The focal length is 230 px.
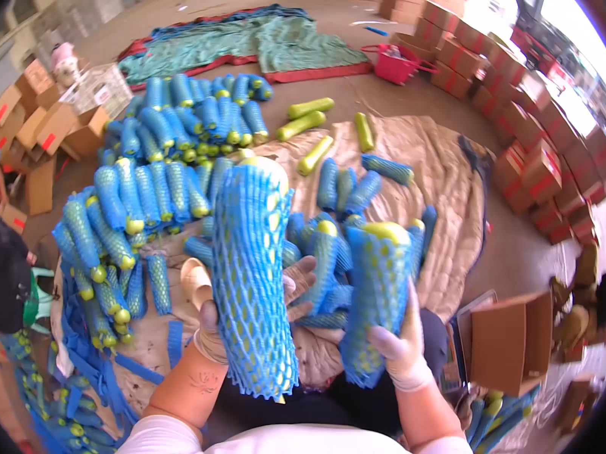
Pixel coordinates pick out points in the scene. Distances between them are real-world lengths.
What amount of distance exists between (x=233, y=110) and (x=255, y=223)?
90.9 centimetres

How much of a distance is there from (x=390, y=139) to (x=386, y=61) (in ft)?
1.85

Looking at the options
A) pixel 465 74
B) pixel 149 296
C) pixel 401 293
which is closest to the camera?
pixel 401 293

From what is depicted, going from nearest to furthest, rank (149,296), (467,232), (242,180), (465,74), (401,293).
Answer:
(242,180), (401,293), (149,296), (467,232), (465,74)

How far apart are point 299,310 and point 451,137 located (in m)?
1.26

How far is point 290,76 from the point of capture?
1105 millimetres

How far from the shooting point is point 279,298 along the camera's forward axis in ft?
0.67

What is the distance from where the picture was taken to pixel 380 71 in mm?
1097

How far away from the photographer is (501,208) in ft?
2.87

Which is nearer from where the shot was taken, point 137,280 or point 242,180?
point 242,180

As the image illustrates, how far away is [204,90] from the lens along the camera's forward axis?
2.889 feet

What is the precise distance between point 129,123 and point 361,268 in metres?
1.03

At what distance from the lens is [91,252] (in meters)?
0.47

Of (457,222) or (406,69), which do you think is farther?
(406,69)

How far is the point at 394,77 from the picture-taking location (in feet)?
3.54

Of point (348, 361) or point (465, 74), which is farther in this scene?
point (465, 74)

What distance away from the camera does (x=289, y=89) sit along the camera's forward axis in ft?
3.54

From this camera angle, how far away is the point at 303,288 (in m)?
0.30

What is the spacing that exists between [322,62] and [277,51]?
0.30 meters

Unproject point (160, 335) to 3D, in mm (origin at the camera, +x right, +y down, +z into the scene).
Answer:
(-483, 378, 625)

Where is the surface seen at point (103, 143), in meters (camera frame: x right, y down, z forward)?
(-1.083, -0.449, 0.854)

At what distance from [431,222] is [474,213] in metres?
0.25

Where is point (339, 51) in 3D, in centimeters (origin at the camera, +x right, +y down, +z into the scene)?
(26.5, -117.8, 122.5)
